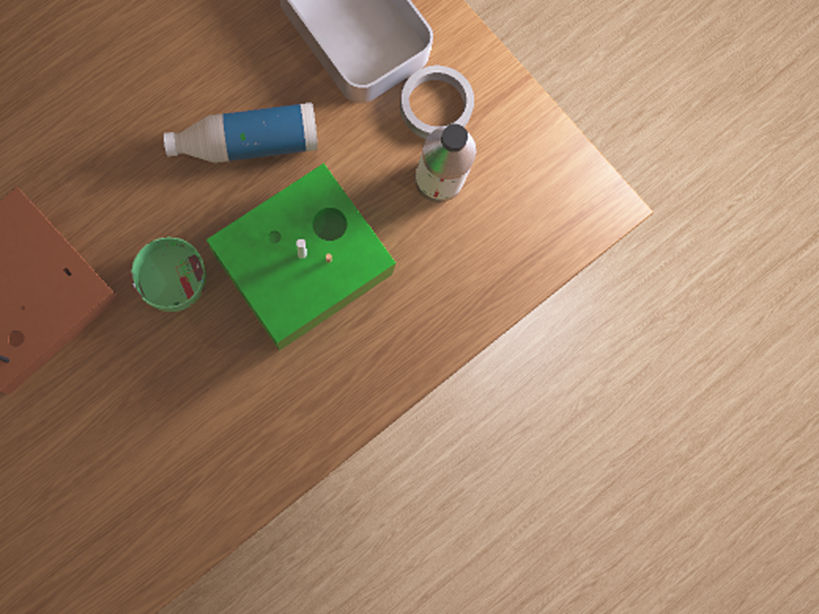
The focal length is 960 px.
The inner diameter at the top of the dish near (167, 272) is 8.8cm.
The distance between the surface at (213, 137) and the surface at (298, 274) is 20.9cm.
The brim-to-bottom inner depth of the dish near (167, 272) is 3.1cm.
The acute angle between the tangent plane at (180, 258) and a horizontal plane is 0 deg.
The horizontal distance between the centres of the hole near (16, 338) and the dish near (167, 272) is 20.2cm.
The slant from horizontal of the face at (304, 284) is 0 deg.
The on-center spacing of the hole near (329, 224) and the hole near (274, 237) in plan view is 7.0cm.
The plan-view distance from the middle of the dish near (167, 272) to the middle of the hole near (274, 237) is 14.0cm.
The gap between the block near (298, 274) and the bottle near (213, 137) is 3.3cm.
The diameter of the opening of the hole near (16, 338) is 2.1cm.
